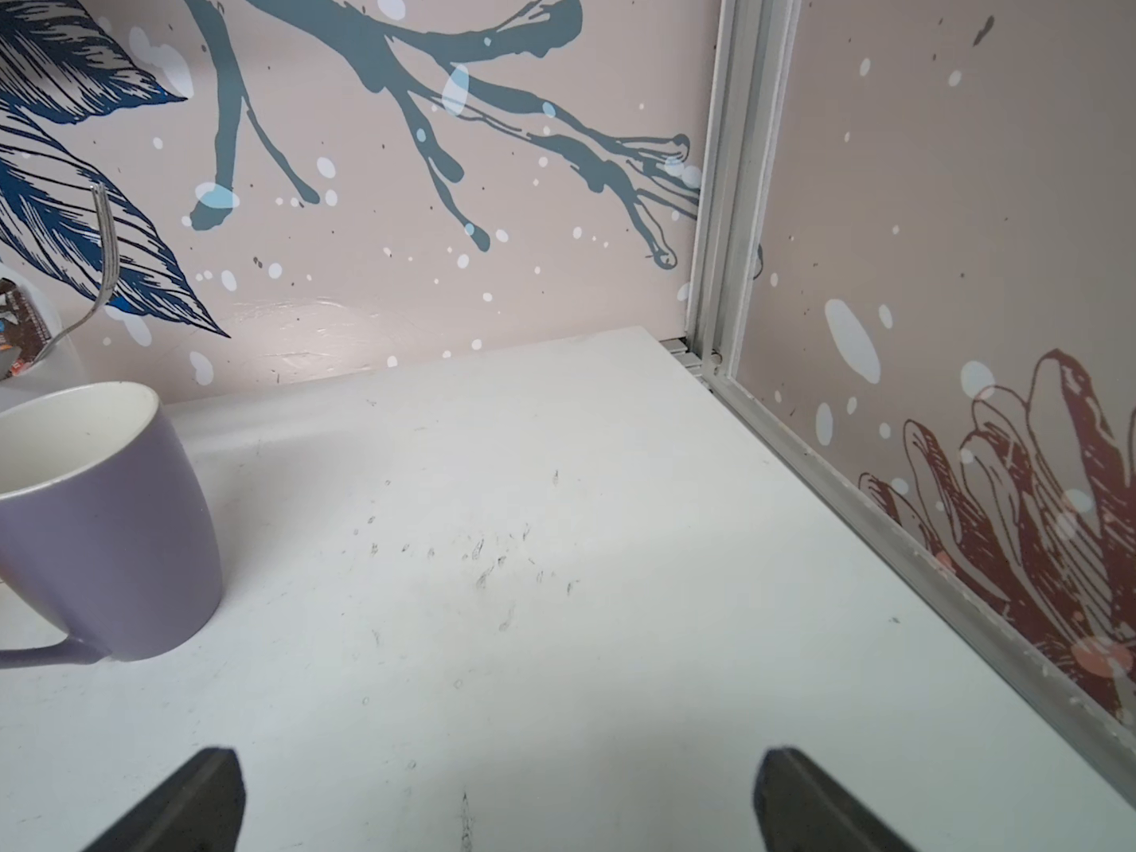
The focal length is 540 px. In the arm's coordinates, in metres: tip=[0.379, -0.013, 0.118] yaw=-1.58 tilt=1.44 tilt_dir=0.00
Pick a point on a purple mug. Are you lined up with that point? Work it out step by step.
Purple mug: at (85, 527)
Going straight down, the gripper lands: below the picture
Error right in the picture ≈ -0.161 m
Error up in the picture ≈ 0.107 m
Picture right, in the arm's axes = (cos(yaw), sin(yaw)) = (cos(-1.58), sin(-1.58)) = (-0.009, -1.000)
Picture up, in the arm's axes = (-sin(yaw), cos(yaw)) = (1.000, -0.009)
Move = error right × picture right + error up × picture up = -0.161 × (-0.009, -1.000) + 0.107 × (1.000, -0.009) = (0.108, 0.160) m
New position = tip + move = (0.379, -0.013) + (0.108, 0.160) = (0.487, 0.147) m
Distance to move = √(0.108² + 0.160²) = 0.193 m
Lined up (within 0.02 m)? 0.193 ≥ 0.02, so no
